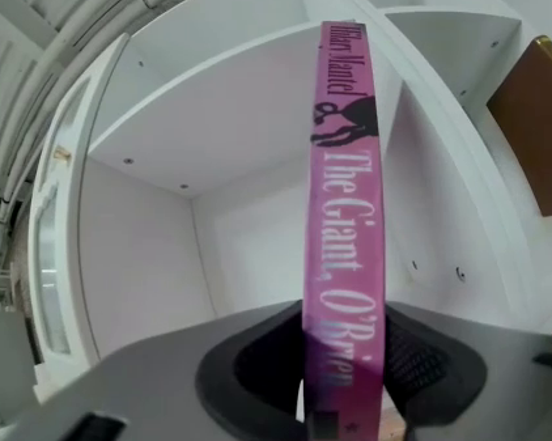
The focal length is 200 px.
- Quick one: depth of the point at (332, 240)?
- 3.6 inches
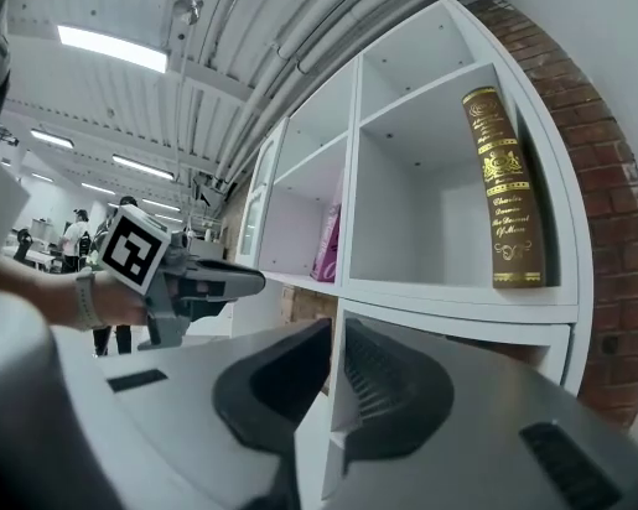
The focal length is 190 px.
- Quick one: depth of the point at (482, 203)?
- 11.9 inches
